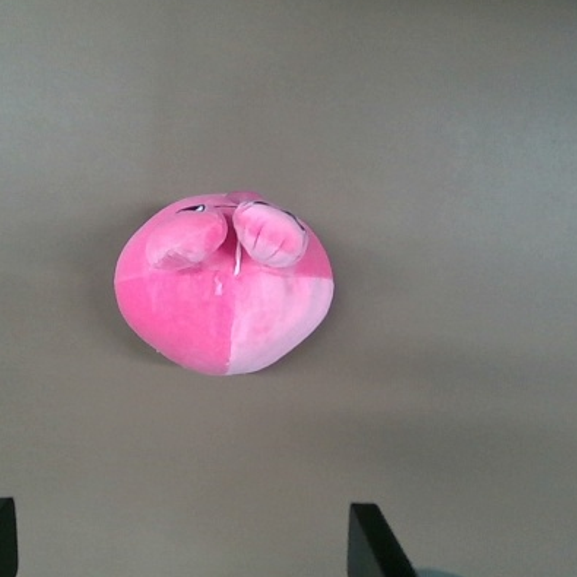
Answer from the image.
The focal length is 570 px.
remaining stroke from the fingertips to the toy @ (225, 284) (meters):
0.264
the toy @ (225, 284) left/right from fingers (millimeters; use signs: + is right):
+13
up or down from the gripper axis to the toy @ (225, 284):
up
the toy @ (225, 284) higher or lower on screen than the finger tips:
higher
